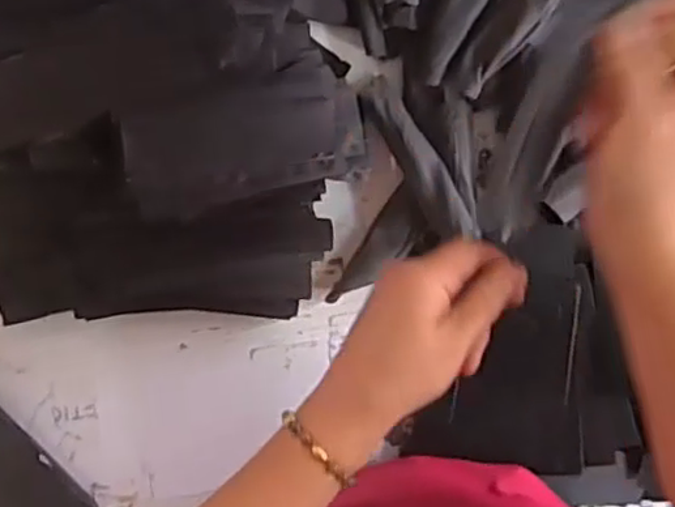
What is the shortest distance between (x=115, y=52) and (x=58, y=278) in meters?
0.18

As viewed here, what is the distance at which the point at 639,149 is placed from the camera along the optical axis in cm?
38.3

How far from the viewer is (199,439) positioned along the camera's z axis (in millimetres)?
661

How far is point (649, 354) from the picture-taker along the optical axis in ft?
1.35

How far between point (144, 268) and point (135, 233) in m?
0.03

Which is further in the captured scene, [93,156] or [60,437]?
[60,437]

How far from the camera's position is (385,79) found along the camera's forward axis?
635 millimetres

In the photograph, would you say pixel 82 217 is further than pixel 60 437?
No

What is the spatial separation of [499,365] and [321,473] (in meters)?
0.26

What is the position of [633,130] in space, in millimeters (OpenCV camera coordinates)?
(146, -61, 386)

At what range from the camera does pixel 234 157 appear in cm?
56.6

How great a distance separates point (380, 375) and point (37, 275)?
31.8 centimetres

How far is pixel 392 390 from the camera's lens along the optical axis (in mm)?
416

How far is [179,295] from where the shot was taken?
0.62m

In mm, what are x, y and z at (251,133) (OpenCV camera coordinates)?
(-62, -87, 570)

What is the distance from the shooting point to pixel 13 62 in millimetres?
527

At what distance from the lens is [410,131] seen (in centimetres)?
60.9

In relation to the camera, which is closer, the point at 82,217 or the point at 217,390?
the point at 82,217

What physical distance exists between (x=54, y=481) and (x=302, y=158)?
323 mm

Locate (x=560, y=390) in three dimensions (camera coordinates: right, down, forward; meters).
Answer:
(0.178, 0.108, 0.627)

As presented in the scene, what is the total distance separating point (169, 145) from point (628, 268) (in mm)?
313
